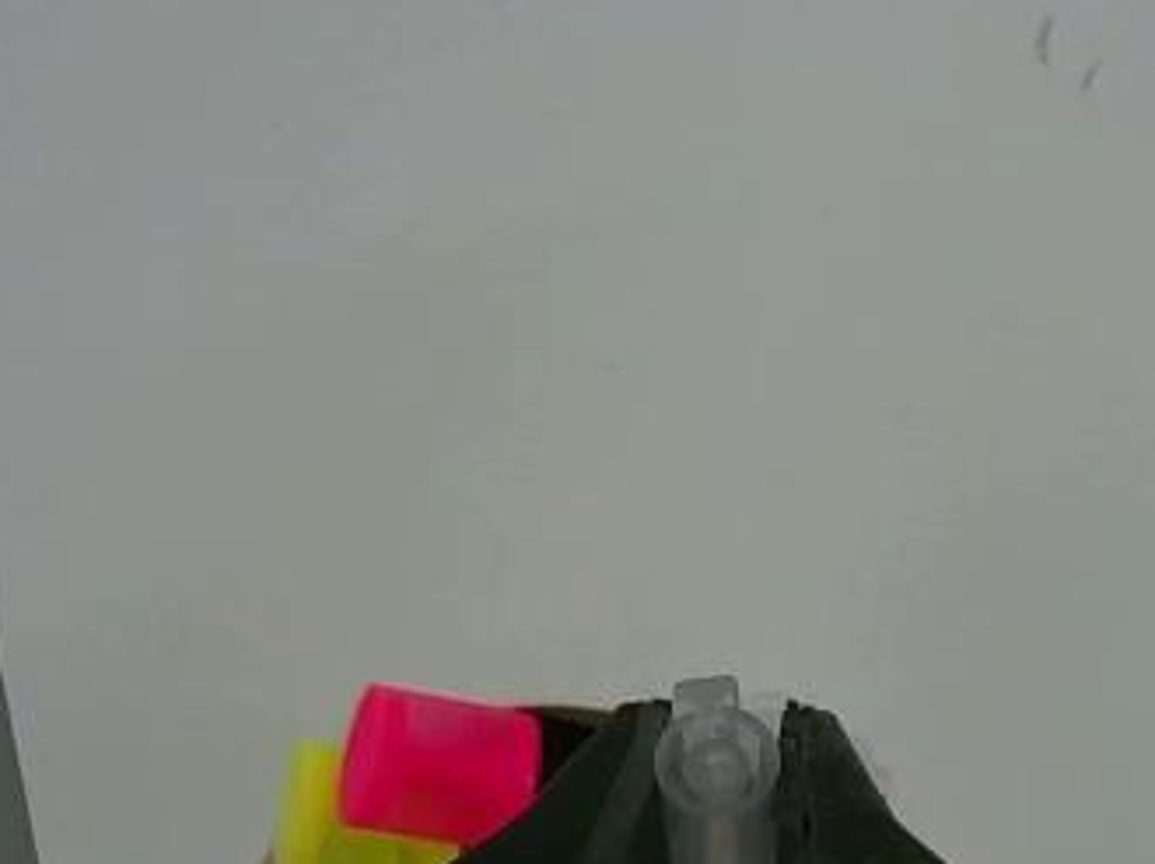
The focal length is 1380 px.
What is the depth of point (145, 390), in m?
0.41
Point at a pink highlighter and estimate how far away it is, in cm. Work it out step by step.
Position in the image: (435, 764)
Endpoints: (428, 837), (454, 699)
Apparent size = sqrt((454 - 428)^2 + (837 - 699)^2) = 140 px
True size ≈ 2.5 cm
Distance from the camera = focal length * true size / apparent size = 1380 * 2.5 / 140 = 24.6 cm
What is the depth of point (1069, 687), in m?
0.33
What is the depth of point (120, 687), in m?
0.40
